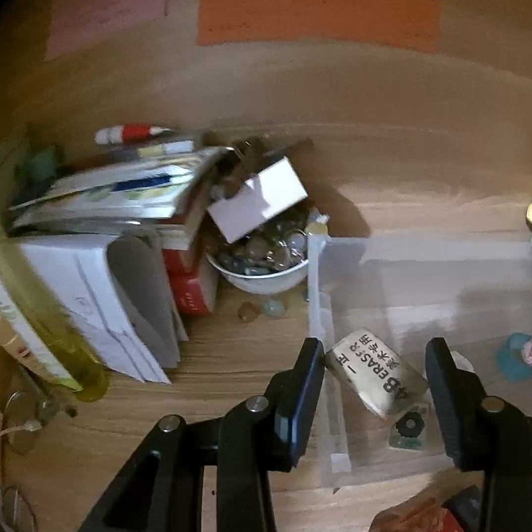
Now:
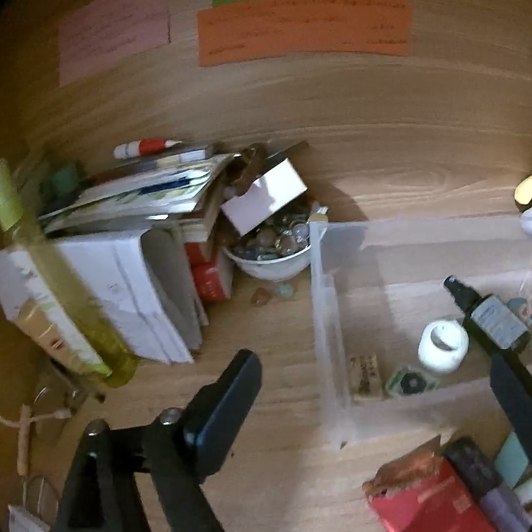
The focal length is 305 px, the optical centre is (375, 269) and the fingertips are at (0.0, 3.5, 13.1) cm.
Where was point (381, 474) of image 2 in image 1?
[378, 524]
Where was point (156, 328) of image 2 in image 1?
[126, 345]
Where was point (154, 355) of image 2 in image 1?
[127, 371]
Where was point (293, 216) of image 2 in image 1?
[289, 223]
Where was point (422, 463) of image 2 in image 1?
[424, 514]
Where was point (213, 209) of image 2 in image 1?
[197, 212]
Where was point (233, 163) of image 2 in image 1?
[224, 159]
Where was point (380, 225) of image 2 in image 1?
[385, 238]
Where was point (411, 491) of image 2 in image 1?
out of view
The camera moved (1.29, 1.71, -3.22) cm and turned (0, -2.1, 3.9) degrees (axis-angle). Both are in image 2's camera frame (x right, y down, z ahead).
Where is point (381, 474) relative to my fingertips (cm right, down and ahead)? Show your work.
In image 1: (378, 524)
Lens distortion: too large to triangulate
Depth by eye ≈ 17.1 cm
Right of the camera ≈ 0.4 cm
Down from the camera ≈ 13.8 cm
Offset = (right, down, depth) - fingertips = (0.4, 13.8, 17.1) - (0.0, 3.5, 13.1) = (0.4, 10.3, 4.0) cm
Between the fingers? no
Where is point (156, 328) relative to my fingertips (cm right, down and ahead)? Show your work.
In image 1: (126, 345)
Lens distortion: too large to triangulate
Depth by eye ≈ 18.7 cm
Right of the camera ≈ -16.9 cm
Down from the camera ≈ 4.6 cm
Offset = (right, down, depth) - fingertips = (-16.9, 4.6, 18.7) - (0.0, 3.5, 13.1) = (-16.9, 1.1, 5.6) cm
Between the fingers? no
